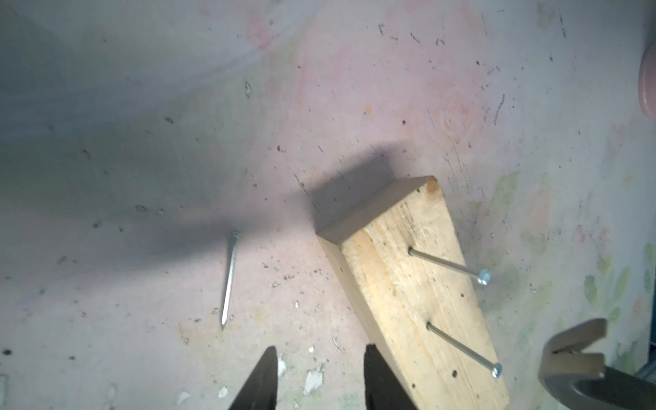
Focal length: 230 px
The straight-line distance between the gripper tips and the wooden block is 7.2 centimeters.
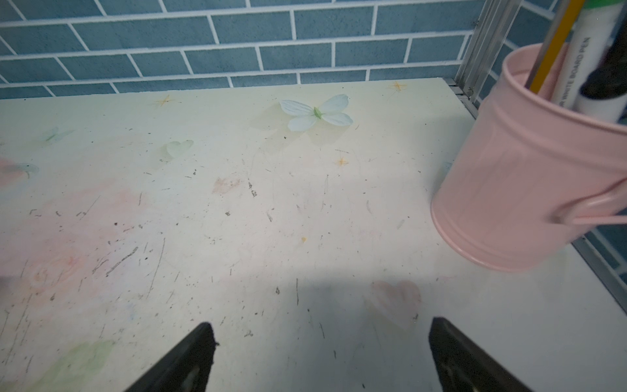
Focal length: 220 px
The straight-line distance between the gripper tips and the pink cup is 13.4 centimeters.
